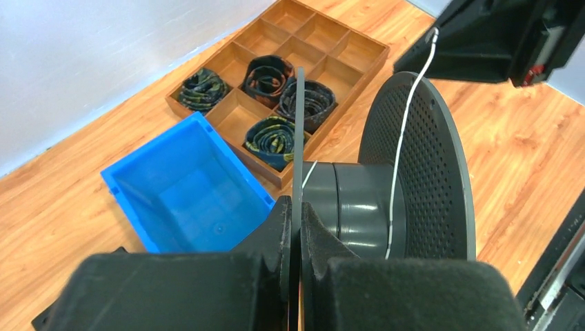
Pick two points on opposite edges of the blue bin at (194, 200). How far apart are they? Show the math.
True size ≈ 15.0 cm
Edge pixels: (134, 230), (241, 163)
Apparent size = sqrt((241 - 134)^2 + (230 - 163)^2) = 126 px
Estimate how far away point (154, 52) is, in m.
0.56
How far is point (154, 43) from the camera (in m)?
0.55
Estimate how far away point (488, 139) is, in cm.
54.4
